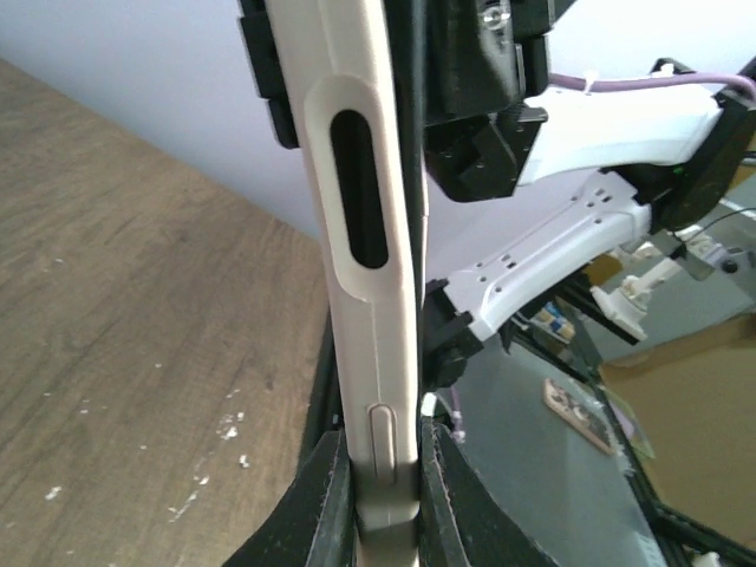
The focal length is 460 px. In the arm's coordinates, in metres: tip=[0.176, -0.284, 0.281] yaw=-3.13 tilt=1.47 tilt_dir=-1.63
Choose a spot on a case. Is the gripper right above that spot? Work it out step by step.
Case: pixel (360, 295)
Spot straight below the gripper: below the picture
Error right in the picture ≈ -0.027 m
Error up in the picture ≈ -0.009 m, ignoring height (the point only appears above the landing spot because of the viewpoint)
Picture right, in the arm's axes = (cos(yaw), sin(yaw)) = (cos(-3.13), sin(-3.13)) = (-1.000, -0.012)
Picture up, in the arm's axes = (-sin(yaw), cos(yaw)) = (0.012, -1.000)
Move = error right × picture right + error up × picture up = -0.027 × (-1.000, -0.012) + (-0.009) × (0.012, -1.000) = (0.027, 0.009) m
Goal = tip + move = (0.176, -0.284) + (0.027, 0.009) = (0.203, -0.275) m
Distance to move = √(0.027² + 0.009²) = 0.028 m
Lined up (within 0.02 m)? 0.028 ≥ 0.02, so no
